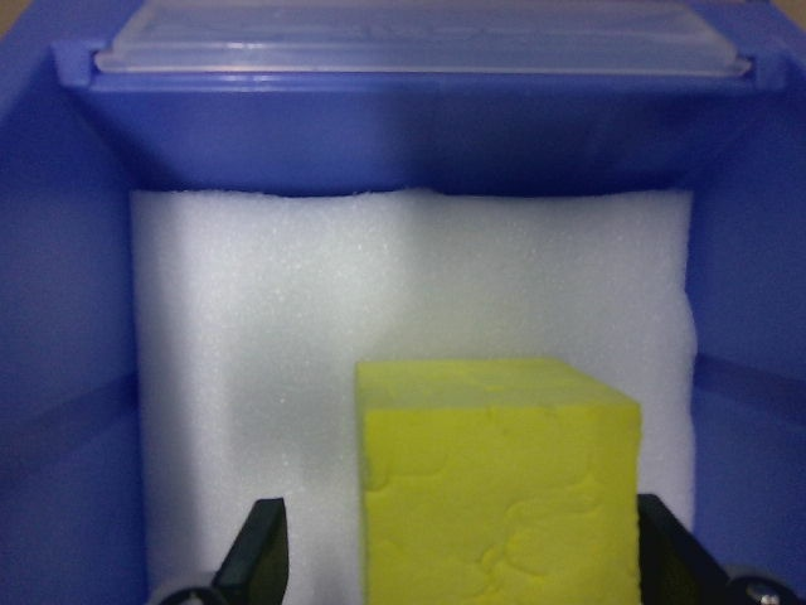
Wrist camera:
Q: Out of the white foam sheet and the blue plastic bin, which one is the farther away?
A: white foam sheet
